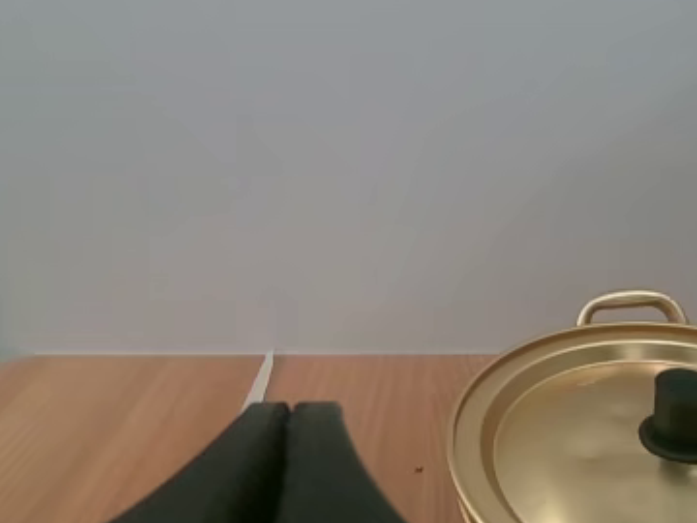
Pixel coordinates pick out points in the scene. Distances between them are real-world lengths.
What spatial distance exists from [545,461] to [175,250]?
0.301 metres

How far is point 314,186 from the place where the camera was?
0.463 metres

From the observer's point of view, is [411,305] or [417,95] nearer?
[417,95]

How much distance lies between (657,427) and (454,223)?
0.215 metres

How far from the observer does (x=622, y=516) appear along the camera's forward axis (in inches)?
9.56

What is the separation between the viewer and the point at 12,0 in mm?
444

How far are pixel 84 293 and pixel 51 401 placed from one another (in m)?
0.077

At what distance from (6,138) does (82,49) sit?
0.269ft

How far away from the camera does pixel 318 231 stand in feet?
1.561

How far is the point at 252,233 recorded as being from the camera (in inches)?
19.04

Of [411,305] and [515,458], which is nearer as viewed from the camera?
[515,458]

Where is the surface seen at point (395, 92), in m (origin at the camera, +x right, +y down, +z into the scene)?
(0.027, -0.097, 0.432)

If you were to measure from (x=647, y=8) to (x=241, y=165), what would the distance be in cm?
24.7

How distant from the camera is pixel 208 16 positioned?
0.430 metres

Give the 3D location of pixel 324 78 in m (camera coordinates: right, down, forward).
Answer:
(-0.014, -0.105, 0.435)

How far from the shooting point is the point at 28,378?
51.8 centimetres

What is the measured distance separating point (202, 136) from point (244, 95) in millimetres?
38

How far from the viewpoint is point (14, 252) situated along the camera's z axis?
51.7 centimetres

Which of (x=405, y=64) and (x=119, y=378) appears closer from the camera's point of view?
(x=405, y=64)

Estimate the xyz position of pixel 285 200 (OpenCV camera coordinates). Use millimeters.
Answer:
(-39, -38, 470)

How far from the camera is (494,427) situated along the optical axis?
0.980 feet

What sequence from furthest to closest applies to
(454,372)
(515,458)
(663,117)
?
(454,372) > (663,117) > (515,458)

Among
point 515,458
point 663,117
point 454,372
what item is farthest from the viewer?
point 454,372
